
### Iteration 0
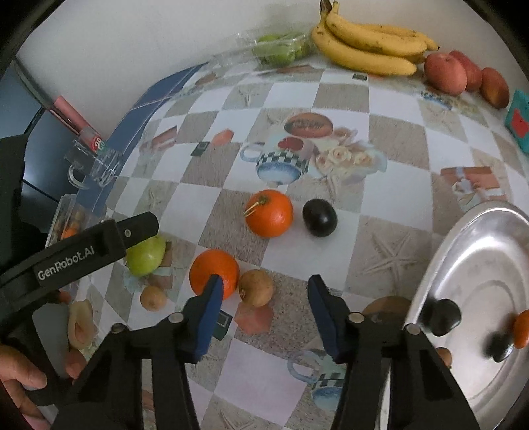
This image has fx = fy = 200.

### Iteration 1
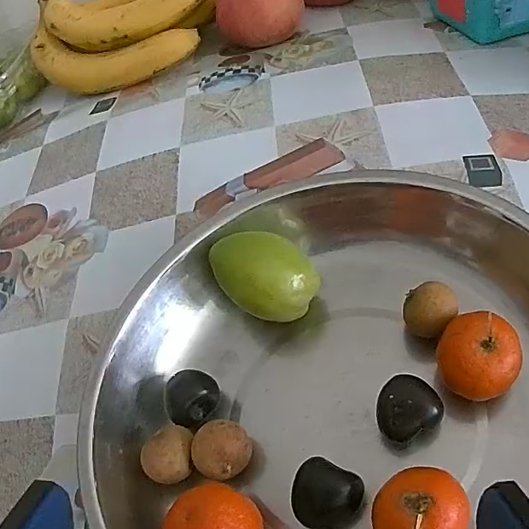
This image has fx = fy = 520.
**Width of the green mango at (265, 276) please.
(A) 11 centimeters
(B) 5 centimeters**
(B) 5 centimeters

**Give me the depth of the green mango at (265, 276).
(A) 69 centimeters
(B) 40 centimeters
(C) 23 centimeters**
(C) 23 centimeters

